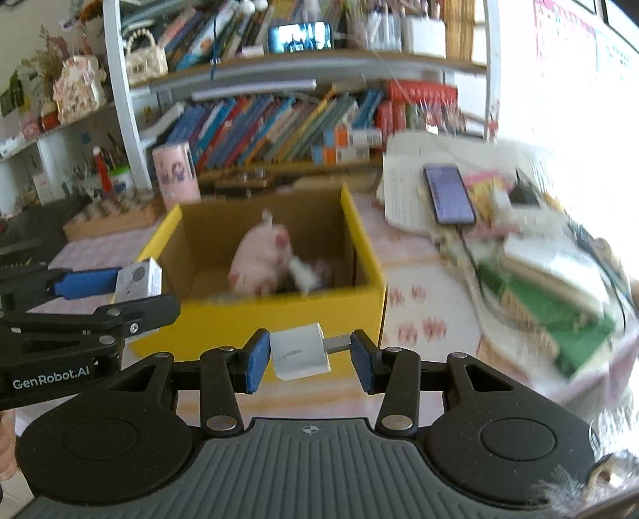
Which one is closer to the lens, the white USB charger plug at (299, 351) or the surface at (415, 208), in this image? white USB charger plug at (299, 351)
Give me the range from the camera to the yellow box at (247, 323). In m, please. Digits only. 0.231
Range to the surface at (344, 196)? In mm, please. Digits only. 381
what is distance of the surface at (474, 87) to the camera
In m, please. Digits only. 0.737
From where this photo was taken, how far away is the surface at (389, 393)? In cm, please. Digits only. 6.8
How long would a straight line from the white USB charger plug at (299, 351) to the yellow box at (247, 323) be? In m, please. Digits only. 0.104
